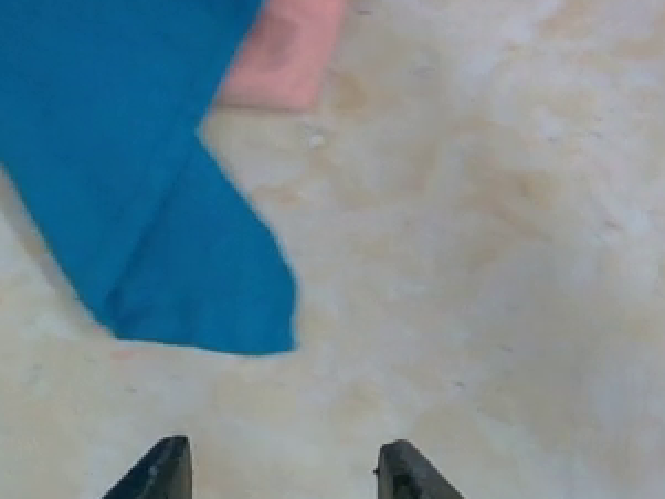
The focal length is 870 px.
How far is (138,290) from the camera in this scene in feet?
0.983

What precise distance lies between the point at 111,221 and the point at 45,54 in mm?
60

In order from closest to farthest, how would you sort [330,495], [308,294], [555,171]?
[330,495] < [308,294] < [555,171]

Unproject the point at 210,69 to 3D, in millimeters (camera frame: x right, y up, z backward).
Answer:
(-43, 62, -310)

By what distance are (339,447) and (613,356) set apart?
0.389ft

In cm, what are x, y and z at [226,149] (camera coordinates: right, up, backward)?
(-4.1, 3.8, -33.7)

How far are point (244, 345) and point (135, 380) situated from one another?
0.133ft

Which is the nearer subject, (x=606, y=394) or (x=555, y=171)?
(x=606, y=394)

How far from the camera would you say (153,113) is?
303mm

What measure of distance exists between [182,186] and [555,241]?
15.3 cm

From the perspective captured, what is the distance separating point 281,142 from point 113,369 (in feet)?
0.363

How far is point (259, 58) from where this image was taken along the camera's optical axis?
0.319 m

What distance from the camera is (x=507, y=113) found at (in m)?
0.372

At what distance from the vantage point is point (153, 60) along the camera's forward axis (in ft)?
0.999

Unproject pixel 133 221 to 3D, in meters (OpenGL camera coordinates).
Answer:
(-0.069, 0.009, -0.297)

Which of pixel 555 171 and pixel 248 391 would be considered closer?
pixel 248 391

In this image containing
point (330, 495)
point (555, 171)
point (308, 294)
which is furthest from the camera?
point (555, 171)

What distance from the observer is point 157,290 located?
0.991 ft

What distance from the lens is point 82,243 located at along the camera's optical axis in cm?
29.1

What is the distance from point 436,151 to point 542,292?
71mm

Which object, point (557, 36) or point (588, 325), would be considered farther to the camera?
point (557, 36)

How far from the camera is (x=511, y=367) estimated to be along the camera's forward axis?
1.095 ft

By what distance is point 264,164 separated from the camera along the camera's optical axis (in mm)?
338
